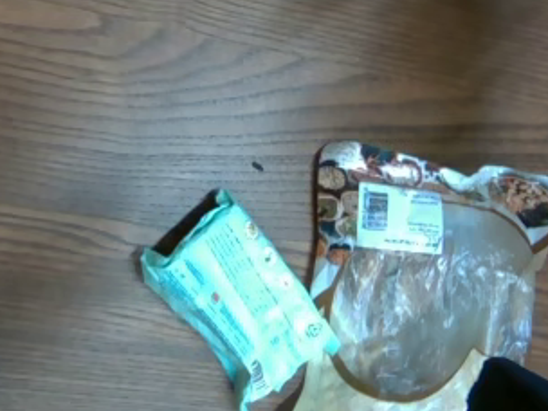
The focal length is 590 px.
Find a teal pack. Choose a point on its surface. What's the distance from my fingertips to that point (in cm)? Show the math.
Where the fingertips would meet: pixel (183, 384), depth ≈ 9.5 cm
Teal pack: pixel (228, 283), depth ≈ 33.9 cm
Forward = object depth - fingertip depth = 33.9 - 9.5 = 24.4 cm
Right of the fingertips ≈ 2.3 cm
Down from the fingertips ≈ 2.8 cm
Distance = √(forward² + right² + down²) = √(24.4² + 2.3² + 2.8²) = 24.7 cm
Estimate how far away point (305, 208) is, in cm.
38.0
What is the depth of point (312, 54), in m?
0.38
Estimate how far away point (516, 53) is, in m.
0.41
